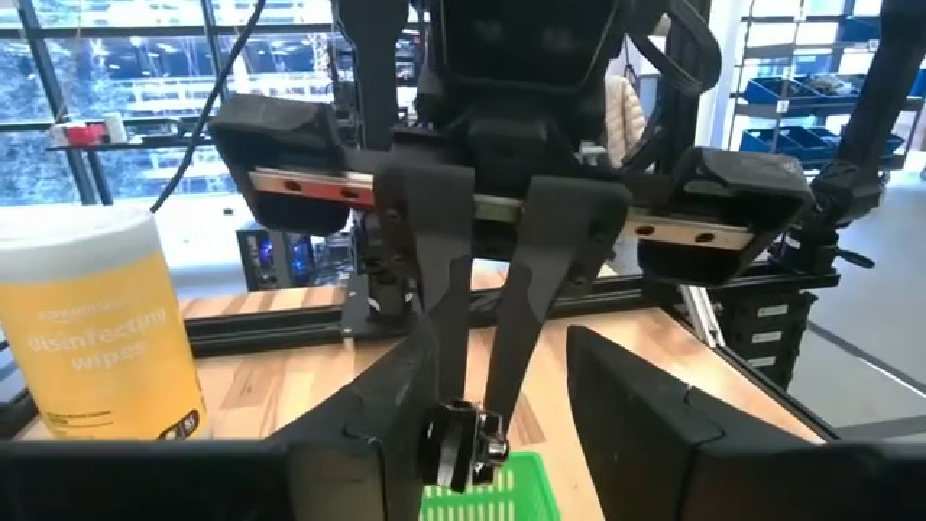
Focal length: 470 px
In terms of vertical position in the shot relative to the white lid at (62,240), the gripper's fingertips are further down.
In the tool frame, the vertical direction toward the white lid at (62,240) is down.
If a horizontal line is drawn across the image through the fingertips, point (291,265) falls above it.
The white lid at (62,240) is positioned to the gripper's left.
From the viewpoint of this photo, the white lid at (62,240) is 30.4cm away.
